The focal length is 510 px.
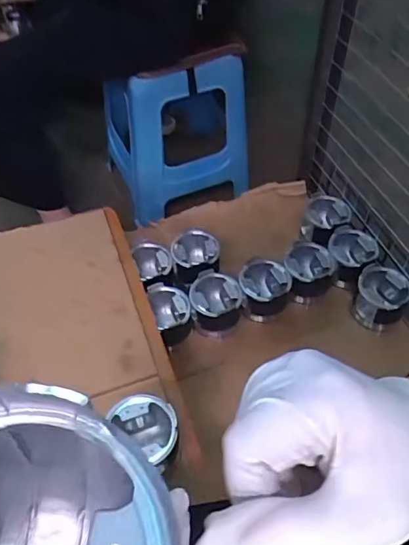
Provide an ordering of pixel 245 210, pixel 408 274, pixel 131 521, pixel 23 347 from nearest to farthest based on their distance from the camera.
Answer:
pixel 131 521 → pixel 23 347 → pixel 408 274 → pixel 245 210

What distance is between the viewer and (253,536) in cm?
18.1

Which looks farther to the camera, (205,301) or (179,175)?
(179,175)

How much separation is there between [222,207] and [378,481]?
1.039 meters

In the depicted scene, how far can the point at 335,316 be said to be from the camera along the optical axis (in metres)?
1.056

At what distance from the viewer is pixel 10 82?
148.0 centimetres

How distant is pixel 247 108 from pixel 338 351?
2.039ft

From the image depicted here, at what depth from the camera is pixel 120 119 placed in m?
1.228

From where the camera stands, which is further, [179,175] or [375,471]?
[179,175]

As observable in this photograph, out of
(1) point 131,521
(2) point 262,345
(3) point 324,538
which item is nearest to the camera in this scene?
(1) point 131,521

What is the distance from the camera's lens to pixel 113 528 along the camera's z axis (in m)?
0.148

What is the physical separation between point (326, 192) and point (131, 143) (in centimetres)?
48.9

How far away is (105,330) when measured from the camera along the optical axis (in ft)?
2.776

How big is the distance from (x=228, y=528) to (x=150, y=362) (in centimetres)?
64.7

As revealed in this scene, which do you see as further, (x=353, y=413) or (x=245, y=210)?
(x=245, y=210)

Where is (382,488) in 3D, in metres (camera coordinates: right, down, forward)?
(0.068, 0.082, 0.193)

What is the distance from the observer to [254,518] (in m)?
0.183

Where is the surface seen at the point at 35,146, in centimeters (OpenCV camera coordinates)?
(-40.9, -30.5, 123.1)

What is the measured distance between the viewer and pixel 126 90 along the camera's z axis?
1.145 metres

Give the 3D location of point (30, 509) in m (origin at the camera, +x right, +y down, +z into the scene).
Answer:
(-0.067, 0.092, 0.198)

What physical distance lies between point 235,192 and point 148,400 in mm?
872

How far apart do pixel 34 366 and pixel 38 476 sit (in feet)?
2.126

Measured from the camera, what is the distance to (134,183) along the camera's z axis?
1356 mm
